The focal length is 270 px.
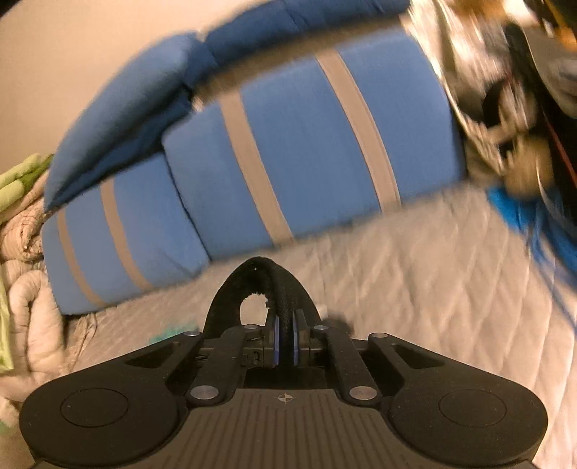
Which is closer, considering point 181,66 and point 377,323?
point 377,323

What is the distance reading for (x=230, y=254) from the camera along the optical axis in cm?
59.7

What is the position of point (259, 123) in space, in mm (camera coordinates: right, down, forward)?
(-48, -234, 459)

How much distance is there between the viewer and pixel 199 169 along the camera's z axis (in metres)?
0.52

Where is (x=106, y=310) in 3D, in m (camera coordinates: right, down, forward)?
(-0.565, 0.191, 0.704)

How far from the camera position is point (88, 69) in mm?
674

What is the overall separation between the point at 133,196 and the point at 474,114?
74.6 cm

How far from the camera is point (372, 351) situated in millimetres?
84

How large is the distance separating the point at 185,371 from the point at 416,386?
64 mm

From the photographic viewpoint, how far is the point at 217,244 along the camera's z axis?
23.31 inches

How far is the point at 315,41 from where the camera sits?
0.46 m

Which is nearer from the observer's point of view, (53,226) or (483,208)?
(483,208)

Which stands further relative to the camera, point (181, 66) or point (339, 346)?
point (181, 66)

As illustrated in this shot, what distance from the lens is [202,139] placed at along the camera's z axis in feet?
1.62

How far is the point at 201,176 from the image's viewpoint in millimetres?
519

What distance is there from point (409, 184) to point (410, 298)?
23.4 cm

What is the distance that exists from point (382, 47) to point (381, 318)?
466 millimetres

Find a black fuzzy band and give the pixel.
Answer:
(269,288)
